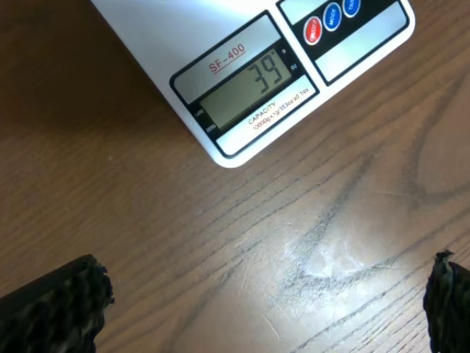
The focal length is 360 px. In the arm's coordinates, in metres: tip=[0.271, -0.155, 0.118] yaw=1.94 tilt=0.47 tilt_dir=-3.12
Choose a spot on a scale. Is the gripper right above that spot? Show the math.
Scale: at (251, 34)
Going straight down, the gripper lands at: (233, 208)
Gap right in the image ≈ 0.008 m
Gap up in the image ≈ 0.100 m
Image right, in the arm's axes = (cos(yaw), sin(yaw)) = (cos(1.94), sin(1.94)) = (-0.361, 0.933)
Image up, in the arm's axes = (-sin(yaw), cos(yaw)) = (-0.933, -0.361)
Move = gap right × image right + gap up × image up = 0.008 × (-0.361, 0.933) + 0.100 × (-0.933, -0.361) = (-0.096, -0.029) m
Target = tip + move = (0.271, -0.155) + (-0.096, -0.029) = (0.175, -0.184) m
Distance to move = √((-0.096)² + (-0.029)²) = 0.100 m
Lined up (within 0.02 m)? 0.100 ≥ 0.02, so no
